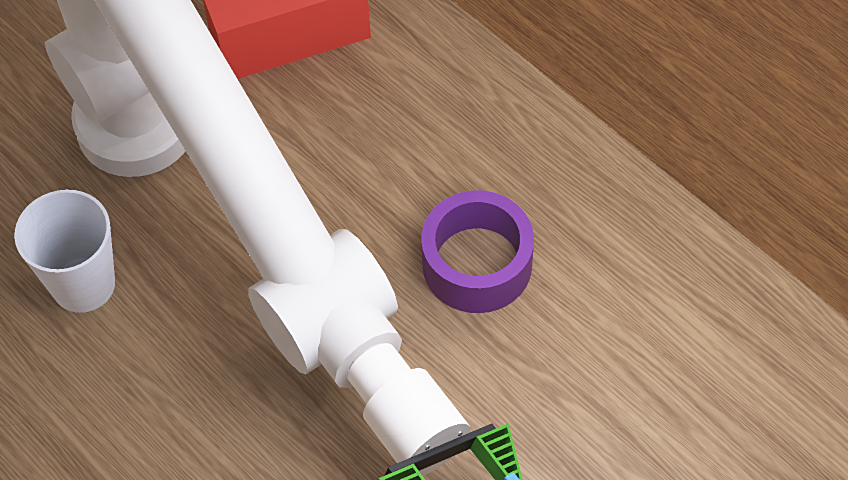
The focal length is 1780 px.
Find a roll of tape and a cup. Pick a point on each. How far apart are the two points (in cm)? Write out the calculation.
Roll of tape: pixel (477, 216), depth ≈ 163.1 cm
Cup: pixel (68, 243), depth ≈ 161.8 cm
Offset in the image plane ≈ 37.3 cm
Depth offset = 163.1 − 161.8 = 1.3 cm
Straight-line distance = √(offset in the image plane² + depth offset²) = √(37.3² + 1.3²) = 37.3 cm
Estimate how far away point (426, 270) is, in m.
1.60
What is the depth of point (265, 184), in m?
1.45
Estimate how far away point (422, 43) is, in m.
1.75
